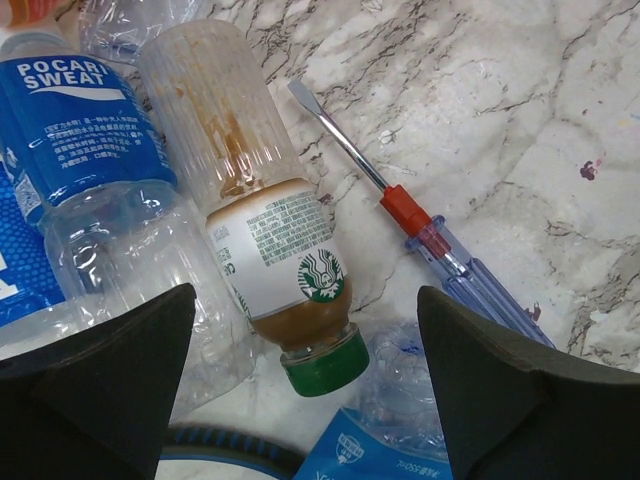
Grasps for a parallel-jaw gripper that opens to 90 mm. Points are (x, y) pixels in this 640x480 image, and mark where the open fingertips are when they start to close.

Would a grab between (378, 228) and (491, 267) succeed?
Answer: No

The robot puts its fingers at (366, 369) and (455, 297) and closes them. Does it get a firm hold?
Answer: No

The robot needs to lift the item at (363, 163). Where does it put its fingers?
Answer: [[402, 275], [467, 217]]

